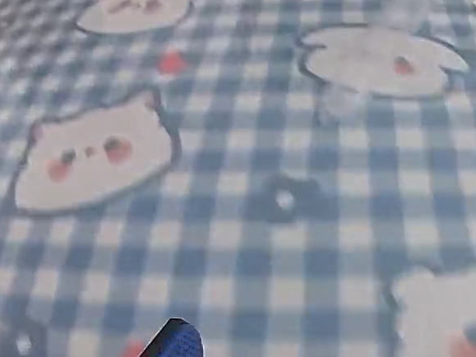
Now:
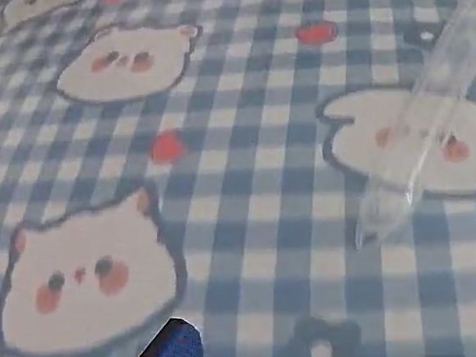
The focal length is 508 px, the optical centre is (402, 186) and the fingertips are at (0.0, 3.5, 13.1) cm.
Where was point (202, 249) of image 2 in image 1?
[195, 130]
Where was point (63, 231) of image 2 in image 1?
[78, 122]
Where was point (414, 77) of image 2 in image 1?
[375, 19]
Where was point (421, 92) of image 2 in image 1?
[378, 29]
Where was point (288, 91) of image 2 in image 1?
[273, 27]
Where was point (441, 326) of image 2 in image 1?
[385, 185]
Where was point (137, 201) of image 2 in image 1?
[144, 98]
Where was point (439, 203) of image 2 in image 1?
[388, 101]
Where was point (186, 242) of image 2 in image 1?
[182, 126]
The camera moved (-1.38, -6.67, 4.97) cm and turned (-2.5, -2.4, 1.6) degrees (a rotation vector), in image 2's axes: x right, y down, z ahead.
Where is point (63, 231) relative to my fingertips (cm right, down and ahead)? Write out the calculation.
In image 1: (78, 122)
Lens distortion: too large to triangulate
Depth by eye ~ 21.3 cm
Right of the camera ~ -17.0 cm
Down from the camera ~ 2.3 cm
From the fingertips = (right, down, depth) - fingertips = (-17.0, 2.3, 21.3) - (0.0, 3.5, 13.1) = (-17.0, -1.2, 8.2) cm
Is that point where the fingertips would close? no
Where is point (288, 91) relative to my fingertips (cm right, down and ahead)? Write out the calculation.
In image 1: (273, 27)
Lens distortion: too large to triangulate
Depth by eye ~ 27.2 cm
Right of the camera ~ -6.3 cm
Down from the camera ~ -5.2 cm
From the fingertips = (right, down, depth) - fingertips = (-6.3, -5.2, 27.2) - (0.0, 3.5, 13.1) = (-6.3, -8.7, 14.1) cm
Is that point where the fingertips would close? no
